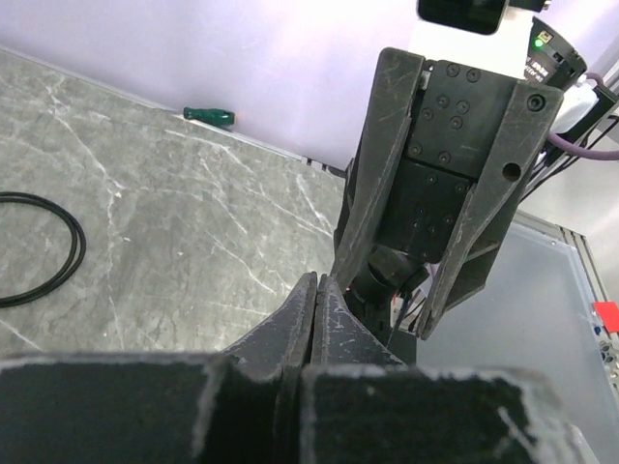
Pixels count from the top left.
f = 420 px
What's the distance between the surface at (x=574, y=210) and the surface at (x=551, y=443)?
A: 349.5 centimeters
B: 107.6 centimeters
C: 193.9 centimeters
B: 107.6 centimeters
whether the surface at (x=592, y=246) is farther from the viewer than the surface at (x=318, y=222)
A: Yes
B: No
A: Yes
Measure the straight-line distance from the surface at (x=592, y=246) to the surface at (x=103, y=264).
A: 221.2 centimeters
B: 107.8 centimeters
B: 107.8 centimeters
